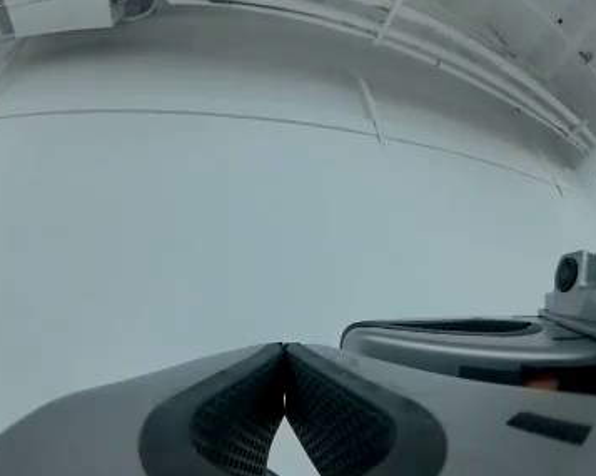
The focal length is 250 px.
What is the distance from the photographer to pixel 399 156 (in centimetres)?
145.3

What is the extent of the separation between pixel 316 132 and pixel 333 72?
2.452 feet

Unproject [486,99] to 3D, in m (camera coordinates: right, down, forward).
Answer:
(2.272, -1.602, 2.371)

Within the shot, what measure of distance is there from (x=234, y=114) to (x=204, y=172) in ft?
1.430

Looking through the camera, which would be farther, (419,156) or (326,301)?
(419,156)

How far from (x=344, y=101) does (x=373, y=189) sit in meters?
0.724

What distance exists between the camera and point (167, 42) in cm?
142.3

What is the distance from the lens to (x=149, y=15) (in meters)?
1.529

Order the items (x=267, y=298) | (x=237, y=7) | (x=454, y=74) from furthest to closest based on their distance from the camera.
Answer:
(x=454, y=74)
(x=237, y=7)
(x=267, y=298)

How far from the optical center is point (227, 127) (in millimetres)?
1205

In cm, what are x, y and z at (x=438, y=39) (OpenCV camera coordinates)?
(105.3, -142.8, 140.6)

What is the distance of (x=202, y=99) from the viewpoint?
1250mm

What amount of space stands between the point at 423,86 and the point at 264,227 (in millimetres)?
2126

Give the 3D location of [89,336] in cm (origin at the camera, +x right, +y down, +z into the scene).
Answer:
(-71.2, 35.4, 68.4)

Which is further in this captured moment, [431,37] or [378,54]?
[378,54]

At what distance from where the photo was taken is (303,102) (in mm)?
1430

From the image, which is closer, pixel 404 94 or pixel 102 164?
pixel 102 164

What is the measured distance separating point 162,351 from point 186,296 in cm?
20.6

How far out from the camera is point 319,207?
1142mm

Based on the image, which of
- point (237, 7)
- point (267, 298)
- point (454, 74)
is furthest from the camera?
point (454, 74)

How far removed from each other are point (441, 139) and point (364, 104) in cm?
64.9

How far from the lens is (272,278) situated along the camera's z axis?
0.950m

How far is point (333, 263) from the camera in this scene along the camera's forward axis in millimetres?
1045
